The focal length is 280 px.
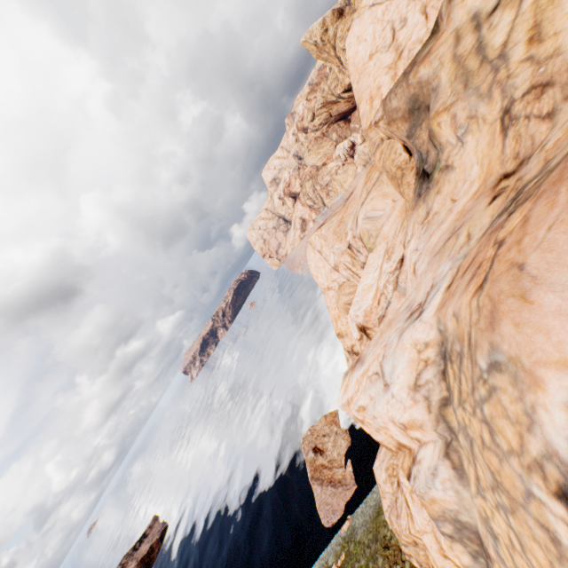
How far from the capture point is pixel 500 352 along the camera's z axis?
11.6 ft

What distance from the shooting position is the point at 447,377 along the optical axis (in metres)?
5.98

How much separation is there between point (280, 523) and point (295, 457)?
8.66 metres

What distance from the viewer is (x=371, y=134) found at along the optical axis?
2098 cm

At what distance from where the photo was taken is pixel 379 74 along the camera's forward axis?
821 inches

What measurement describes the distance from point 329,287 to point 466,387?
31487 mm

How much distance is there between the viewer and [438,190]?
1178 centimetres

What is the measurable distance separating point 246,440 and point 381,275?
214 ft

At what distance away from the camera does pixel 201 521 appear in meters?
64.0

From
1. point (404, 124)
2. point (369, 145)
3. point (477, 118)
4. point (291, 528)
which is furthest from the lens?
point (291, 528)

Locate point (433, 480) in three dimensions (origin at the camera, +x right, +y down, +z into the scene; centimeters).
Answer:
(331, 435, 629)

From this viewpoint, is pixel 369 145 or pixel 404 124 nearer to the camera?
pixel 404 124

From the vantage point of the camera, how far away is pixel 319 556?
3206 centimetres

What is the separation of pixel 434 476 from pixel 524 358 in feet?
15.3

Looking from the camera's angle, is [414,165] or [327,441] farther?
[327,441]

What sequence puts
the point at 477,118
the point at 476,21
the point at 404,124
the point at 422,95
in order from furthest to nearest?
the point at 404,124
the point at 422,95
the point at 476,21
the point at 477,118

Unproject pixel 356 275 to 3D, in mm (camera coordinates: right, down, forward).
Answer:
(6996, -815, 27469)

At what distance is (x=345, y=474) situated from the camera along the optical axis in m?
35.3

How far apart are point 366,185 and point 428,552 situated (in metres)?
24.2

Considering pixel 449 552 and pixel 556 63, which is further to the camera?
pixel 449 552

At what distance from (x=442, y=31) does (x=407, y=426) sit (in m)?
15.9

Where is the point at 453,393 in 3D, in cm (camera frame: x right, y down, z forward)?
(336, 217, 561)

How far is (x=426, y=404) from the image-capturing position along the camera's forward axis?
6.60 m
